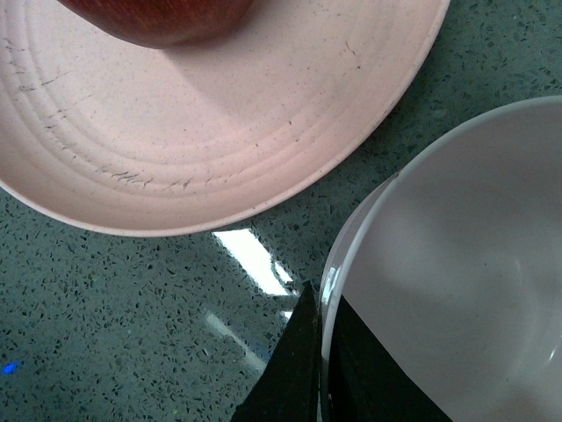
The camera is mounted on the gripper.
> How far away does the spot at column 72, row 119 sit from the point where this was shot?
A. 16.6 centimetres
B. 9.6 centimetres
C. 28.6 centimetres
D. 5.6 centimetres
A
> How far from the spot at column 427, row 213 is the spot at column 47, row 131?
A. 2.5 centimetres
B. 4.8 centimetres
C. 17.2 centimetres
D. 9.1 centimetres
C
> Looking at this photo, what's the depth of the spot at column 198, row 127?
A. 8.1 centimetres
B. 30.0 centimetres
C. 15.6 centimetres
C
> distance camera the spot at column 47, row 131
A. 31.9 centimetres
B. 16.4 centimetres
B
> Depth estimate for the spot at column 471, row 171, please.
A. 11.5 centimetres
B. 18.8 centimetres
A
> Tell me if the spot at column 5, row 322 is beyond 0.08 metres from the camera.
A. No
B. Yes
B
